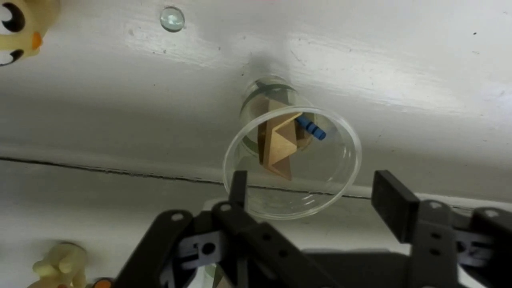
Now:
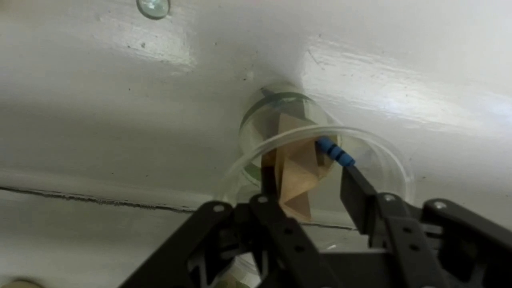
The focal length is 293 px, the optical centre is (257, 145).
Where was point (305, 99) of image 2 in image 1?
[288, 89]
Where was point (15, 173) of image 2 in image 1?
[66, 153]
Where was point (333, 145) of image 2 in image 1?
[310, 123]
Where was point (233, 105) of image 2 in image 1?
[234, 95]
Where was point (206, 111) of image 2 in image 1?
[213, 100]
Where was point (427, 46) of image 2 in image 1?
[385, 45]
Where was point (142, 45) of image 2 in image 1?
[164, 51]
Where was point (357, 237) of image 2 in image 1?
[340, 203]
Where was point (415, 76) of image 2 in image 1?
[377, 68]
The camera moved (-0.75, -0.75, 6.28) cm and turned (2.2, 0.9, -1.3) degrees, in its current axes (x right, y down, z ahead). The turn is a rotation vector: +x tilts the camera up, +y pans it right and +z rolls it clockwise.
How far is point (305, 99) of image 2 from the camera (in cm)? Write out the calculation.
Same point in image 1: (288, 89)
Lens distortion: small
Corrected for the turn = (288, 89) rotated by (-2.2, -0.9, 1.3) degrees = (284, 101)
Shift in x = 284 - 305 = -21 px
Pixels from centre = 284 - 257 = 27 px
Depth = (focal length * move right - pixels from centre * move ahead) / shift = (293 * (-0.75) - 27 * 6.28) / (-21) = (-219.75 - 169.56) / (-21) = -389.31 / (-21) = 18.5 cm
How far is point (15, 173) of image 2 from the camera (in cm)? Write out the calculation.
Same point in image 1: (66, 153)
Lens distortion: small
Corrected for the turn = (66, 153) rotated by (-2.2, -0.9, 1.3) degrees = (59, 160)
Shift in x = 59 - 15 = 44 px
Pixels from centre = 59 - 257 = -198 px
Depth = (focal length * move right - pixels from centre * move ahead) / shift = (293 * (-0.75) - (-198) * 6.28) / 44 = (-219.75 - (-1243.44)) / 44 = 1023.69 / 44 = 23.3 cm
